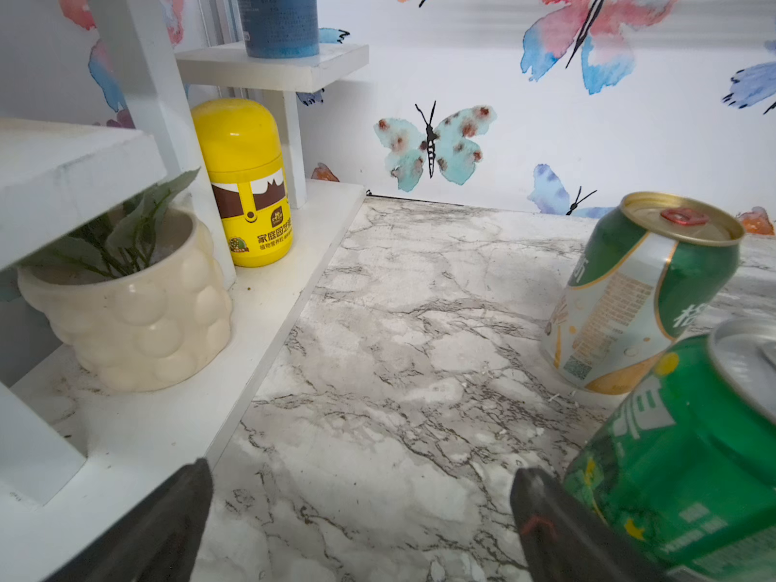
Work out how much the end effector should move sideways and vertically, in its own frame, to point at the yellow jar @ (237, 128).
left 9.1 cm, up 8.3 cm

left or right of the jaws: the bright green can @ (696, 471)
right

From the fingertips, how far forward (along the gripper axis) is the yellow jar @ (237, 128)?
about 20.7 cm

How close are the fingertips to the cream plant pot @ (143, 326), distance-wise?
about 14.7 cm

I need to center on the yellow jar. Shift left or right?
left

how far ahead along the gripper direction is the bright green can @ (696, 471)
about 0.8 cm

